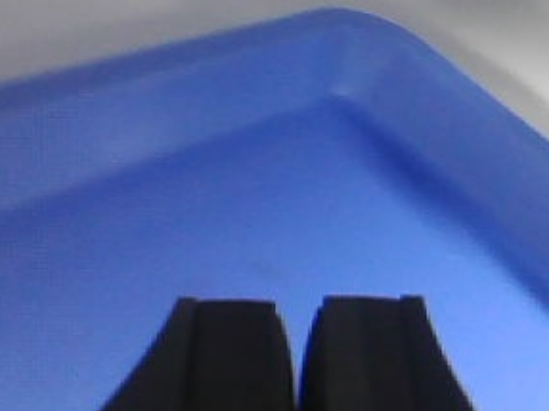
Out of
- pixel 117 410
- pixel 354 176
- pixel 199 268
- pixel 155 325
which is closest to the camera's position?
pixel 117 410

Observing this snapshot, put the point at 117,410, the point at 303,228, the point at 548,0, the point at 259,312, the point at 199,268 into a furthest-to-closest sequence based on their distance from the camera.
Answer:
the point at 548,0, the point at 303,228, the point at 199,268, the point at 259,312, the point at 117,410

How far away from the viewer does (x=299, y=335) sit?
28.8 cm

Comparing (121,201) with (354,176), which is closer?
(121,201)

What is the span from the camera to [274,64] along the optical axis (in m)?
0.356

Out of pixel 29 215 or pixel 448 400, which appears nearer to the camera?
pixel 448 400

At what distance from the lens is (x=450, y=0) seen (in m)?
0.507

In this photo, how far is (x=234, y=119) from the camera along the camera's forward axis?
0.350 metres

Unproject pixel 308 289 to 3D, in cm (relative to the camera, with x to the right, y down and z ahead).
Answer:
(1.1, 2.7, 30.2)

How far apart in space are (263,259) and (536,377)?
0.314 feet

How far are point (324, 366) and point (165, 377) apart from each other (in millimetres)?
17

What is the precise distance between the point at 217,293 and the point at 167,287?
15 millimetres

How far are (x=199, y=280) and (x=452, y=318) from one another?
8.6cm

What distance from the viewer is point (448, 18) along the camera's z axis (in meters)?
0.490

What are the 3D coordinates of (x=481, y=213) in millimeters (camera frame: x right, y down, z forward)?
(79, 3, 361)

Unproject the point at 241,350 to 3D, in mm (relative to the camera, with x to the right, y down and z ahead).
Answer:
(-4, 16, 108)

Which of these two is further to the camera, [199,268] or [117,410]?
[199,268]

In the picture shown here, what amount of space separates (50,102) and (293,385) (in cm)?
20.1

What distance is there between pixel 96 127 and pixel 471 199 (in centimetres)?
14.9

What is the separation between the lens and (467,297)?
32.4 centimetres

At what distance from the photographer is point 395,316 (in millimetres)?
115

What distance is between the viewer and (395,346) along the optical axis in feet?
0.357

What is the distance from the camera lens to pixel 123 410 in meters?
0.094
